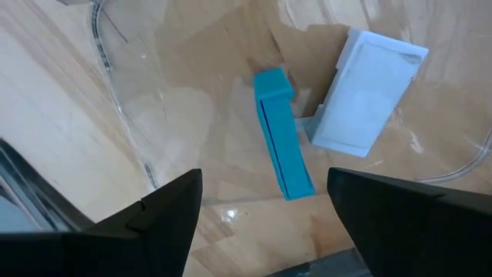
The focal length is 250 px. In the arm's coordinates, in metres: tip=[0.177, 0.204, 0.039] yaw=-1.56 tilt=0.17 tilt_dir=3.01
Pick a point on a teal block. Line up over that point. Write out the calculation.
Teal block: pixel (281, 135)
Where the gripper would land: (267, 161)
Error right in the image ≈ 0.005 m
Error up in the image ≈ 0.015 m
Image right, in the arm's axes = (cos(yaw), sin(yaw)) = (cos(-1.56), sin(-1.56)) = (0.011, -1.000)
Image up, in the arm's axes = (-sin(yaw), cos(yaw)) = (1.000, 0.011)
Move = error right × image right + error up × image up = 0.005 × (0.011, -1.000) + 0.015 × (1.000, 0.011) = (0.015, -0.005) m
New position = tip + move = (0.177, 0.204) + (0.015, -0.005) = (0.192, 0.199) m
Distance to move = √(0.015² + (-0.005)²) = 0.016 m
Lined up to begin with (within 0.02 m)? 0.016 < 0.02, so yes
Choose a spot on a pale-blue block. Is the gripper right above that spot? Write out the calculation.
Pale-blue block: pixel (365, 92)
Where the gripper would land: (267, 161)
Error right in the image ≈ 0.048 m
Error up in the image ≈ 0.028 m
Image right, in the arm's axes = (cos(yaw), sin(yaw)) = (cos(-1.56), sin(-1.56)) = (0.011, -1.000)
Image up, in the arm's axes = (-sin(yaw), cos(yaw)) = (1.000, 0.011)
Move = error right × image right + error up × image up = 0.048 × (0.011, -1.000) + 0.028 × (1.000, 0.011) = (0.029, -0.048) m
New position = tip + move = (0.177, 0.204) + (0.029, -0.048) = (0.206, 0.156) m
Distance to move = √(0.029² + (-0.048)²) = 0.056 m
Lined up (within 0.02 m)? 0.056 ≥ 0.02, so no
